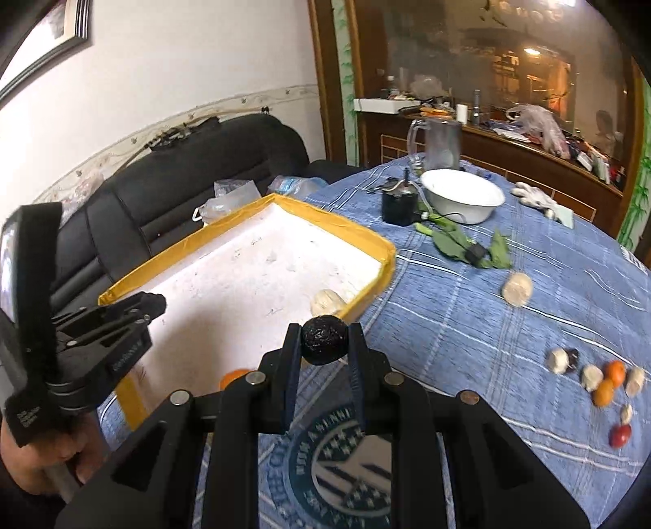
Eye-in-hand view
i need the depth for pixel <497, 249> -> Looks like 28.8 cm.
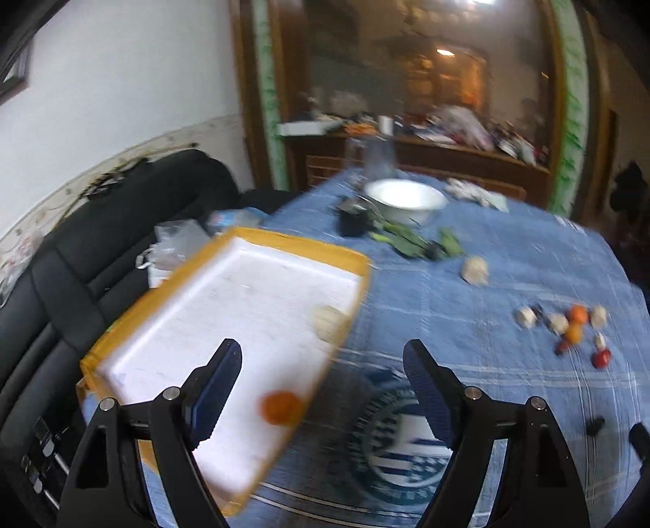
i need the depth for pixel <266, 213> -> Looks like 105.2 cm.
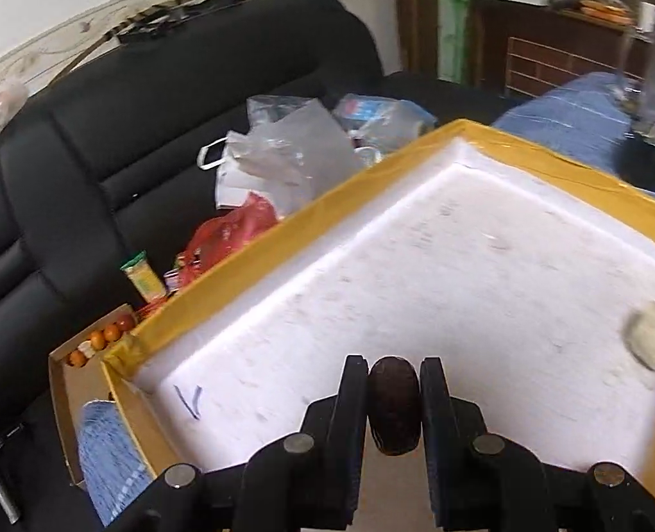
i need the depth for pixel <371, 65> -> Looks like 107.2 cm.
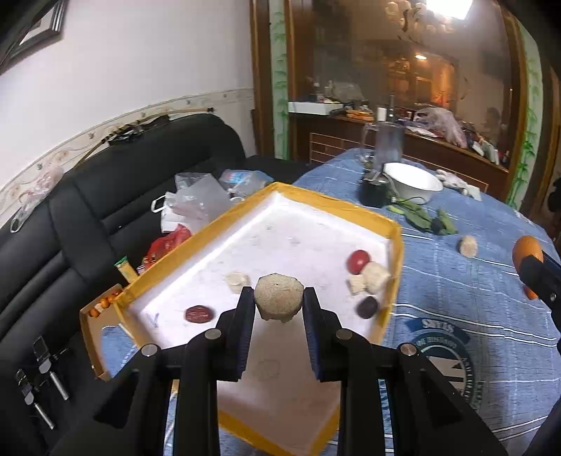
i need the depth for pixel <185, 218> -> Looks like 60.5 cm.
